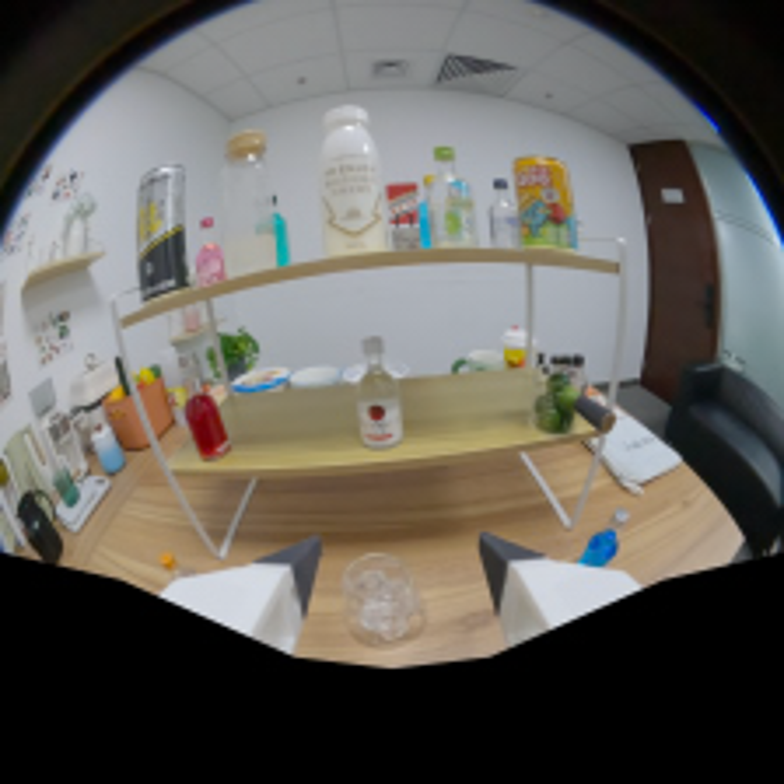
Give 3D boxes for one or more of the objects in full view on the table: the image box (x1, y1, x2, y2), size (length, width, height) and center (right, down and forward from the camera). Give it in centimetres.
clear glass cup: [343, 553, 424, 648]; [7.2, 7.0, 7.3]; [-0.9, 20.5, 24.2] cm

